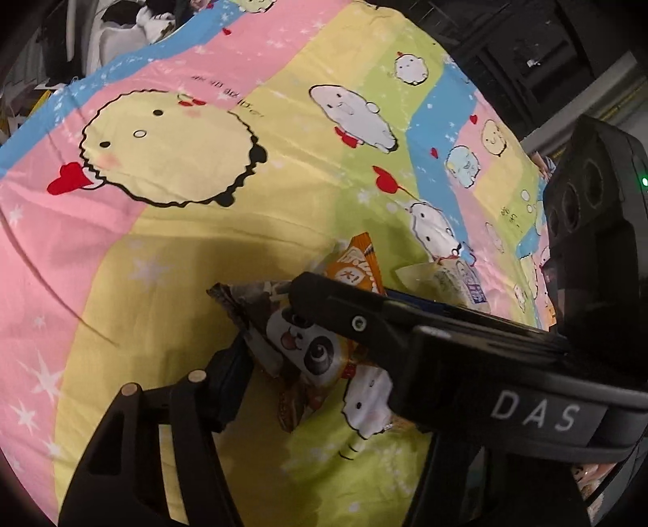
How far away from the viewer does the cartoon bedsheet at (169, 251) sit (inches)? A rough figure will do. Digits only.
4
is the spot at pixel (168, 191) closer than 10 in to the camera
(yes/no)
Yes.
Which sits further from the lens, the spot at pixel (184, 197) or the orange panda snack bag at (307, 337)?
spot at pixel (184, 197)
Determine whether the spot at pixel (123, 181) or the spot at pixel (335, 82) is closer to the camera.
spot at pixel (123, 181)
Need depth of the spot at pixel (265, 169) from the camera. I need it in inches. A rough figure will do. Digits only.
7
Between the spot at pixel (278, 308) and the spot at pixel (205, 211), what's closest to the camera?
spot at pixel (278, 308)
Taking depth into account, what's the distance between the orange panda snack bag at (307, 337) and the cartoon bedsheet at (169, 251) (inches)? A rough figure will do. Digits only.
3
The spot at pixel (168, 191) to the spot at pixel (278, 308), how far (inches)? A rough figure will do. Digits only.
4
